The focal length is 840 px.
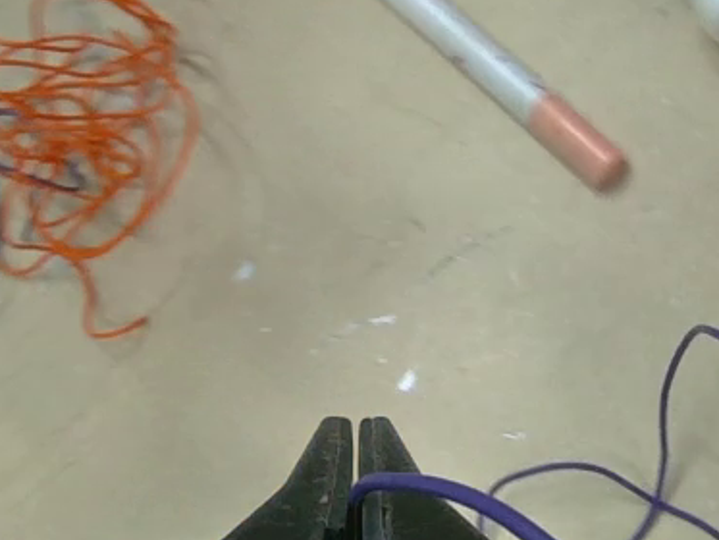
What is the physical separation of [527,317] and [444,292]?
2.7 cm

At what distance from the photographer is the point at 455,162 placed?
0.273 metres

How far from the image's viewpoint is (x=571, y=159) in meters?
0.254

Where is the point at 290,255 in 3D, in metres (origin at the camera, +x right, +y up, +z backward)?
(-0.023, 0.004, -0.287)

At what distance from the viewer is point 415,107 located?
0.930 ft

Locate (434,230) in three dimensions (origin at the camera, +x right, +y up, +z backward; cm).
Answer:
(2.4, 1.2, -27.0)

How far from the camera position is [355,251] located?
0.912 feet

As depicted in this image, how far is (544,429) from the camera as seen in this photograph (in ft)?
0.792

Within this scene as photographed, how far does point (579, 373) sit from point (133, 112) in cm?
19.4

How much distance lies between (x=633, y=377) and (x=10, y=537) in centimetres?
22.7

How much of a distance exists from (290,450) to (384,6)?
155 millimetres

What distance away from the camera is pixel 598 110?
260 millimetres

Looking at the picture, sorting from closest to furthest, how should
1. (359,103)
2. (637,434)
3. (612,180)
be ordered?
1. (637,434)
2. (612,180)
3. (359,103)

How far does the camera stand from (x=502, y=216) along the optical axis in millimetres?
263

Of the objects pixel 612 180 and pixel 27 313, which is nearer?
pixel 612 180

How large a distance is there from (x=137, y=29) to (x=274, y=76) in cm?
6.8

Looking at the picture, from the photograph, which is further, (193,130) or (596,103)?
(193,130)

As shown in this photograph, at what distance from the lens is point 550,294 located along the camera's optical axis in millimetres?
251

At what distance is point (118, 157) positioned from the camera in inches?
12.71

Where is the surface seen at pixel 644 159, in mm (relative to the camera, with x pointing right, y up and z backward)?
(85, 32, -251)

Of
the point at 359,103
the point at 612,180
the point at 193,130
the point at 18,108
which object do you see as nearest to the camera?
the point at 612,180

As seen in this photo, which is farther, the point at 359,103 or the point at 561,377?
the point at 359,103

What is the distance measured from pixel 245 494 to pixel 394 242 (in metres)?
0.096
